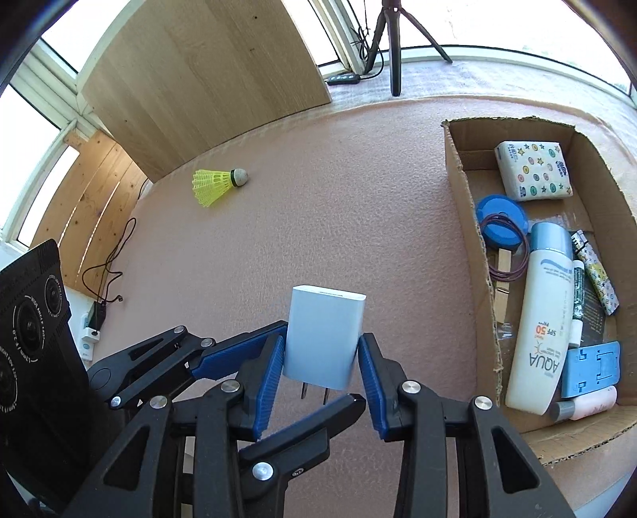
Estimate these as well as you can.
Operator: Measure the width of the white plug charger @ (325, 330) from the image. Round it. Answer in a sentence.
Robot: A gripper closing on the white plug charger @ (325, 330) needs an opening of about 0.03 meters.
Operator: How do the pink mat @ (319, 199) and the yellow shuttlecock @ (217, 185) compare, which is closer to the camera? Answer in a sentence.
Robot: Looking at the pink mat @ (319, 199) and the yellow shuttlecock @ (217, 185), the camera sits closer to the pink mat.
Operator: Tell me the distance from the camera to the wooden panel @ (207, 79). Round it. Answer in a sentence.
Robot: The estimated depth of the wooden panel @ (207, 79) from the camera is 0.31 meters.
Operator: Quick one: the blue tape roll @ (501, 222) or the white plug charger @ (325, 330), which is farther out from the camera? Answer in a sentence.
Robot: Of the white plug charger @ (325, 330) and the blue tape roll @ (501, 222), the camera is farther from the blue tape roll.
